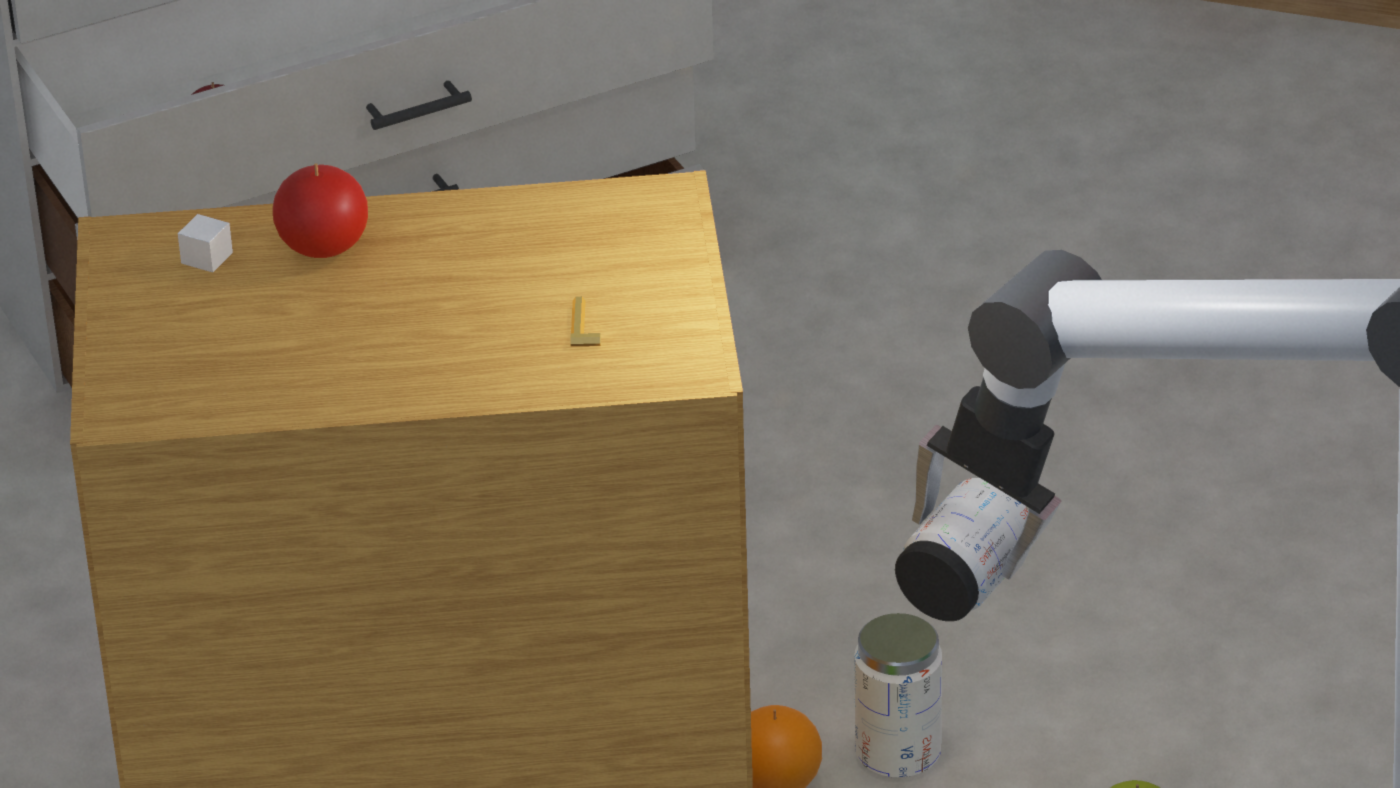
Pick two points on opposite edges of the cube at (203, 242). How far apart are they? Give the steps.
Actual span ≈ 4.5 cm
Endpoints: (178, 235), (232, 251)
Apparent span = √((232 - 178)² + (251 - 235)²) = 56 px
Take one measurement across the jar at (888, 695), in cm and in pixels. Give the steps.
Actual span ≈ 7.6 cm
Endpoints: (855, 695), (941, 695)
Apparent span = 941 - 855 = 86 px
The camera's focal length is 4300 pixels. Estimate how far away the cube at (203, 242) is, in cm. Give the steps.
Distance = focal length · actual span / apparent span = 4300 · 4.5 / 56 = 345.5 cm
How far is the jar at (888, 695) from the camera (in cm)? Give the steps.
Distance = focal length · actual span / apparent span = 4300 · 7.6 / 86 = 380.0 cm
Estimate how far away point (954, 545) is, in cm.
350.3
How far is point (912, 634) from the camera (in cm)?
381.3
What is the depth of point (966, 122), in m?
4.704
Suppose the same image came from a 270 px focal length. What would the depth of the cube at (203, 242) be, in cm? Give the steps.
Distance = focal length · actual span / apparent span = 270 · 4.5 / 56 = 21.7 cm
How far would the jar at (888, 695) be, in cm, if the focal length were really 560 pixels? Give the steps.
Distance = focal length · actual span / apparent span = 560 · 7.6 / 86 = 49.5 cm
